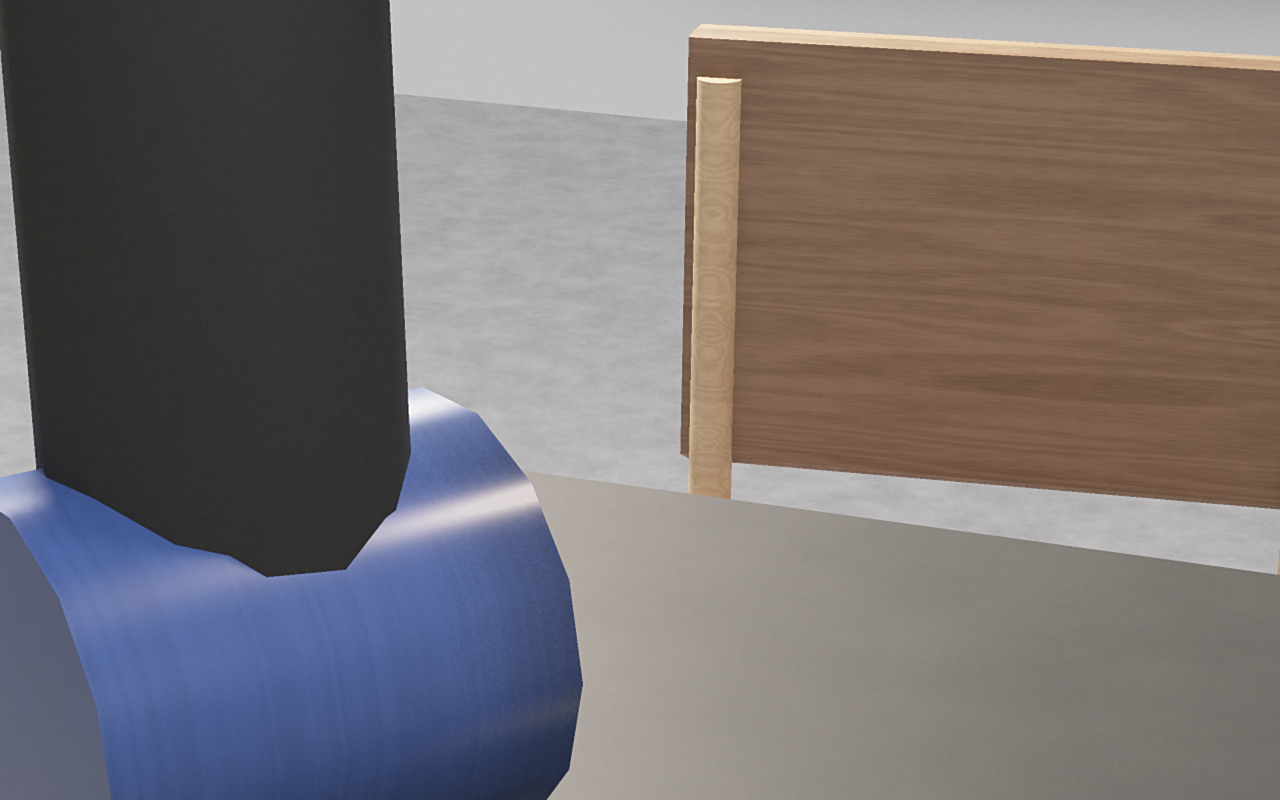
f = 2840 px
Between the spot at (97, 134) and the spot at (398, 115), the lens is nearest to the spot at (97, 134).
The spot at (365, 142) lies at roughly 591 millimetres from the camera.
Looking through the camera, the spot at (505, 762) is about 632 millimetres away.
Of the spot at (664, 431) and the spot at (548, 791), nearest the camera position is the spot at (548, 791).
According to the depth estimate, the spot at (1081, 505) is 3359 millimetres from the camera.
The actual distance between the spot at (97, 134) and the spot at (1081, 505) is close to 2864 millimetres.
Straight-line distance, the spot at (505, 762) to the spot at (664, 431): 2953 millimetres.
